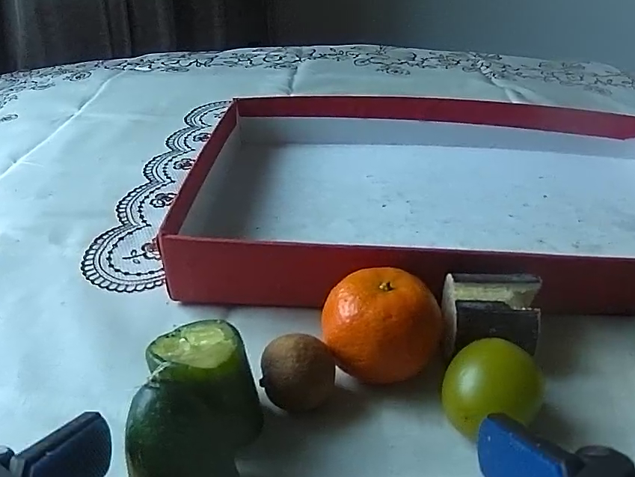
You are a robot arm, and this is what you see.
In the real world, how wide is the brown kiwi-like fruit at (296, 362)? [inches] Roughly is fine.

1 inch

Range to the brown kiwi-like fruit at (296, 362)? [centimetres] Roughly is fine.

18 centimetres

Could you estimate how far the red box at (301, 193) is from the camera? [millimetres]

316 millimetres

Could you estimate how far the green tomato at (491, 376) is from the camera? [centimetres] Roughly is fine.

16 centimetres

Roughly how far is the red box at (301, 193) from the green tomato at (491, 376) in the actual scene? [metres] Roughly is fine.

0.18 metres

